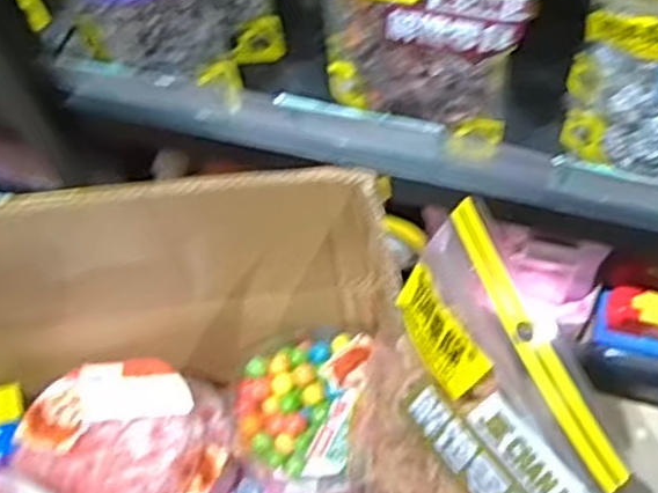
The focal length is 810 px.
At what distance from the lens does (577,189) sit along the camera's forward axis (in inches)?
19.37

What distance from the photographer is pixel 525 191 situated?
1.652ft

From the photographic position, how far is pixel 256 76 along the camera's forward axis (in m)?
0.54

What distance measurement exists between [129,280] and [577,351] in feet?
1.25

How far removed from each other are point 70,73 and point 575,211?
333mm

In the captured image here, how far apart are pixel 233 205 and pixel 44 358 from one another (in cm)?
28.8

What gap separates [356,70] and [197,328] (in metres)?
0.32

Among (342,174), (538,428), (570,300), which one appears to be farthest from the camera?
(570,300)

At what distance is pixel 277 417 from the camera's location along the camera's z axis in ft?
2.29

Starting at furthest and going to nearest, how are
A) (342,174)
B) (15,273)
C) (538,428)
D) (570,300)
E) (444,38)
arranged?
(570,300), (15,273), (342,174), (444,38), (538,428)

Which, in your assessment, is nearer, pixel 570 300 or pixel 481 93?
pixel 481 93

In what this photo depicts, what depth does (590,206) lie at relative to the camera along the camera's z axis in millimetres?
496

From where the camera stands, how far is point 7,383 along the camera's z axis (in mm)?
762

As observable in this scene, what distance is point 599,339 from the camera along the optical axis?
672 millimetres

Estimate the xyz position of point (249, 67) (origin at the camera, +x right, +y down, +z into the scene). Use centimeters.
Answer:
(-5.0, -11.7, 54.2)

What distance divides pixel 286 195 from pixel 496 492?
28.5 cm

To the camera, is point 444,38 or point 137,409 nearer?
point 444,38

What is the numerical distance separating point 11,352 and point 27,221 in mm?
224

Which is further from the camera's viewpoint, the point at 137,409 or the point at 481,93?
the point at 137,409

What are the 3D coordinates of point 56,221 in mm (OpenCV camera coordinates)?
(-167, -17, 547)

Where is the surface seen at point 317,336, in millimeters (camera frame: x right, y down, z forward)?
(-7, 80, 751)

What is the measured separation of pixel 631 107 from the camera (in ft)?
1.43

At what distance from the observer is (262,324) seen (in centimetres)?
72.4
